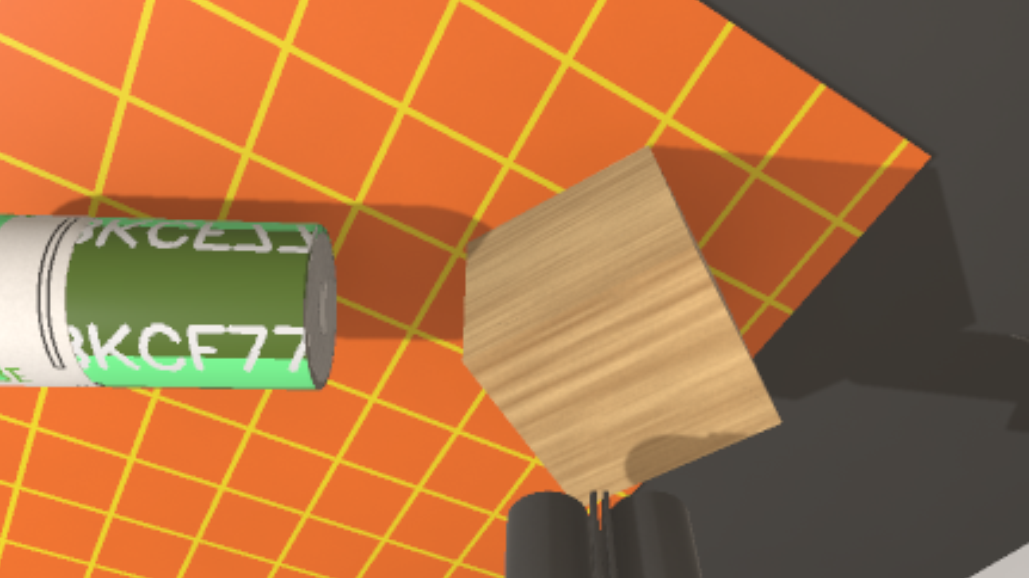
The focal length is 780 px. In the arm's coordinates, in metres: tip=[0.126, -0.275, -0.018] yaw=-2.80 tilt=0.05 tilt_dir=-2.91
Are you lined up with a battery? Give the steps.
Battery: pixel (144, 302)
Where the gripper would land: (587, 452)
Error right in the picture ≈ -0.077 m
Error up in the picture ≈ 0.027 m
Picture right, in the arm's axes = (cos(yaw), sin(yaw)) = (cos(-2.80), sin(-2.80)) = (-0.942, -0.335)
Picture up, in the arm's axes = (-sin(yaw), cos(yaw)) = (0.335, -0.942)
Move = error right × picture right + error up × picture up = -0.077 × (-0.942, -0.335) + 0.027 × (0.335, -0.942) = (0.082, 0.000) m
Goal = tip + move = (0.126, -0.275) + (0.082, 0.000) = (0.208, -0.275) m
Distance to move = √(0.082² + 0.000²) = 0.082 m
Lined up (within 0.02 m)? 0.082 ≥ 0.02, so no
